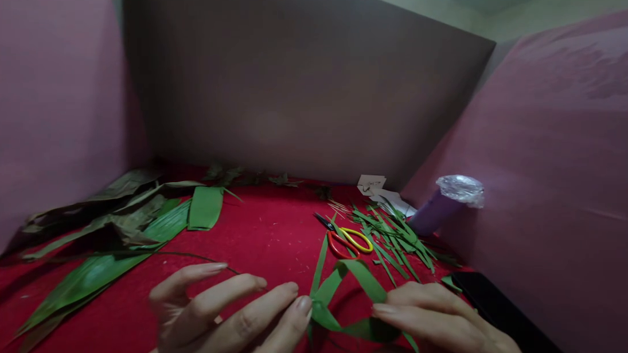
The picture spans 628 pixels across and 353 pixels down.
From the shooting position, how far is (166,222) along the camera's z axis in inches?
13.85

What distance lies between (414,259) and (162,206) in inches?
21.93

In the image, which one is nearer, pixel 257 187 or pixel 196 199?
pixel 196 199

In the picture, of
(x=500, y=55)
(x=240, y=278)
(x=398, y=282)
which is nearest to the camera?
(x=240, y=278)

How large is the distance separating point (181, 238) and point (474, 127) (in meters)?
0.72

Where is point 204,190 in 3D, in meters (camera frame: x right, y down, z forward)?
(-0.264, 0.044, 0.442)

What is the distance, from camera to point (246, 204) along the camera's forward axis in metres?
0.45

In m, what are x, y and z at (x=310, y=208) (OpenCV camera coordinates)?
(-0.009, 0.112, 0.488)

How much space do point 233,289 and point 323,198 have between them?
0.43 m

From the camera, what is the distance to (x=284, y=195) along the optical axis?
514 millimetres

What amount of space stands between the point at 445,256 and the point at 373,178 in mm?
361

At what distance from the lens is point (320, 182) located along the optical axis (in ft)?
2.03

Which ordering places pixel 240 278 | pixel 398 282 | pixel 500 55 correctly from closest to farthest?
pixel 240 278 → pixel 398 282 → pixel 500 55

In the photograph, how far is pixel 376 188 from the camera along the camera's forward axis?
682 mm

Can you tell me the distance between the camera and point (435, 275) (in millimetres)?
361

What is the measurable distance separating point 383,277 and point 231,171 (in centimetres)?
50.5

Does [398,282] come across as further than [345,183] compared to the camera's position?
No

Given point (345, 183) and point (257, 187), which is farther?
point (345, 183)

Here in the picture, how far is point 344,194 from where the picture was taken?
1.930ft

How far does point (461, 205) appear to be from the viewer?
42.4 centimetres

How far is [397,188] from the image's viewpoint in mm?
683

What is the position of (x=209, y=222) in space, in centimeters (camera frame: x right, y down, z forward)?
(-21.2, 12.4, 37.3)

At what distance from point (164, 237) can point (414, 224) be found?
0.56 metres
